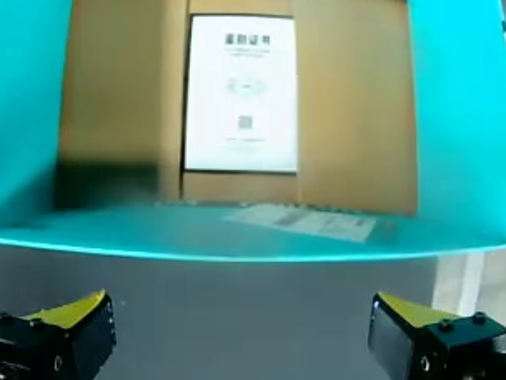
> From the camera, how far is the white label near <240, 127>?
A: 0.35 metres B: 0.17 metres C: 0.72 metres D: 0.08 metres
A
> Ignore everything else; how wide is the white label near <240, 127>?
A: 0.43 metres B: 0.22 metres C: 0.11 metres
C
